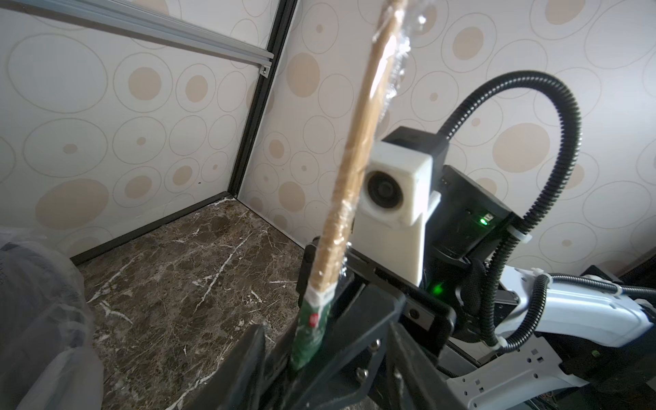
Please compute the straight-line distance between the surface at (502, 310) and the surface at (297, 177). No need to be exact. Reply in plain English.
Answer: The real-world distance between the surface at (502, 310) and the surface at (297, 177) is approximately 0.63 metres.
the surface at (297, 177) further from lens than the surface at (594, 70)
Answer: yep
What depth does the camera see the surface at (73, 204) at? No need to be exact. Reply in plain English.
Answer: The camera is separated from the surface at (73, 204) by 0.43 metres.
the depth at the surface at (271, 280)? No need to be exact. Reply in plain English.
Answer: Relative to the camera, the surface at (271, 280) sits at a depth of 0.62 metres.
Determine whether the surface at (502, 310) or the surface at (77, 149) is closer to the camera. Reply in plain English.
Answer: When the surface at (502, 310) and the surface at (77, 149) are compared by distance to the camera, the closer is the surface at (502, 310).
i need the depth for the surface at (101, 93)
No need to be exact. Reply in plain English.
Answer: Along the camera's viewing axis, the surface at (101, 93) is 0.37 metres out.
